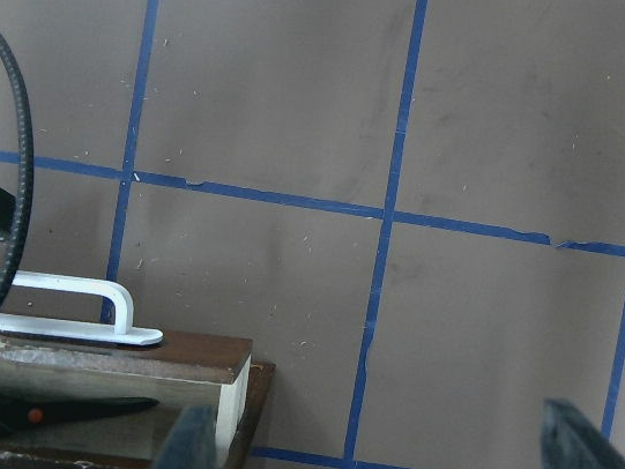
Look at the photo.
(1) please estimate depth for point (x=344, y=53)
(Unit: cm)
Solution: about 48.9 cm
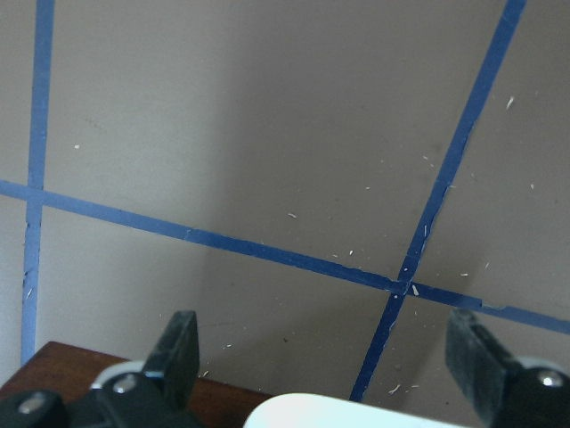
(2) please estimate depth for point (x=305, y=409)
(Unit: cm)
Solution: about 16.7 cm
